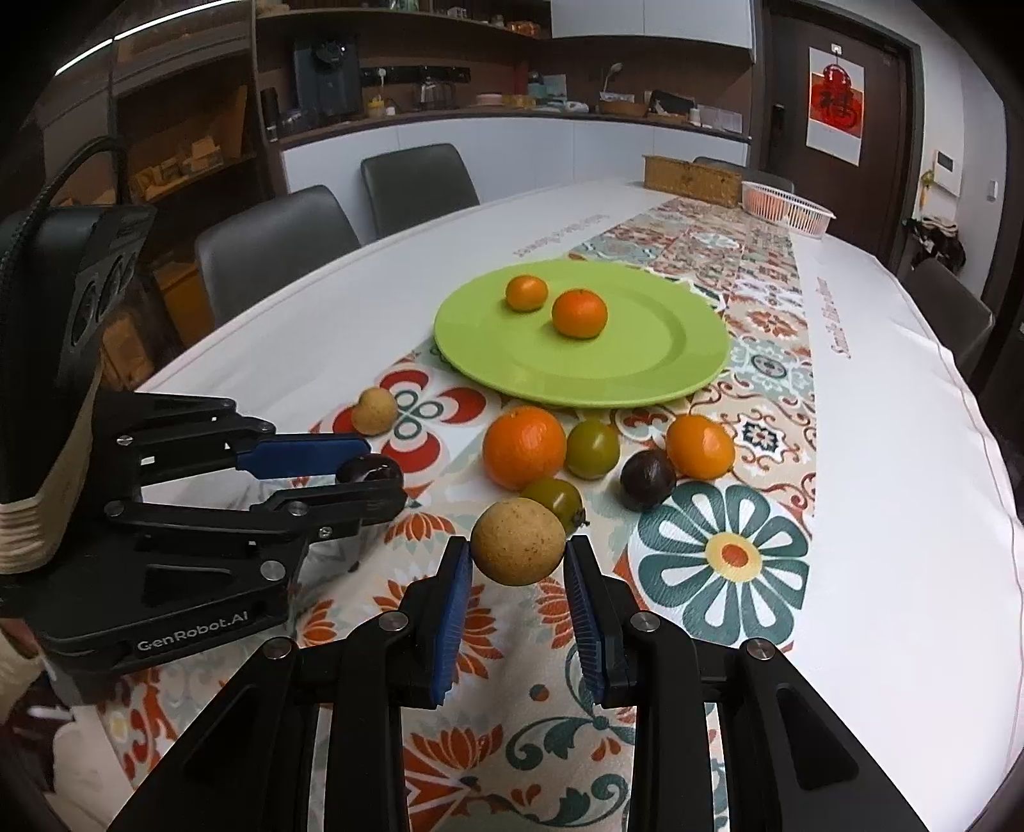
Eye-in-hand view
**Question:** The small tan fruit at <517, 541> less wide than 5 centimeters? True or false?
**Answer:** true

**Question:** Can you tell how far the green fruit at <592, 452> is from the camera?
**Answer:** approx. 18.1 centimeters

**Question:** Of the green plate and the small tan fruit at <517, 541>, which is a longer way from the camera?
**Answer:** the green plate

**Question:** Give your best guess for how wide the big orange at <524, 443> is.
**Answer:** approx. 3.8 centimeters

